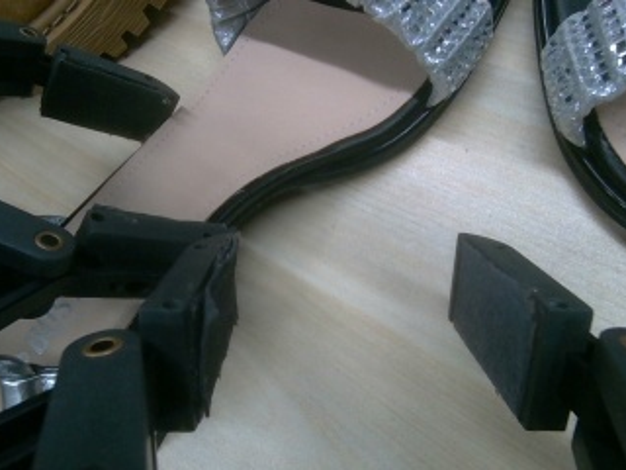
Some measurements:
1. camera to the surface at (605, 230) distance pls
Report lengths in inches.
5.0in, roughly.
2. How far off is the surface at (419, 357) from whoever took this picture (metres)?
0.134m, roughly.
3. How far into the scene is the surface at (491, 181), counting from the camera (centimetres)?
About 14.0cm.
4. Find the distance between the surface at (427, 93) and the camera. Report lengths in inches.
Roughly 5.6in from the viewpoint.
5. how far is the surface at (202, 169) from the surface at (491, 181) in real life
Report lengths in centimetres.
About 10.0cm.
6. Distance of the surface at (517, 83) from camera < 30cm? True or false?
true
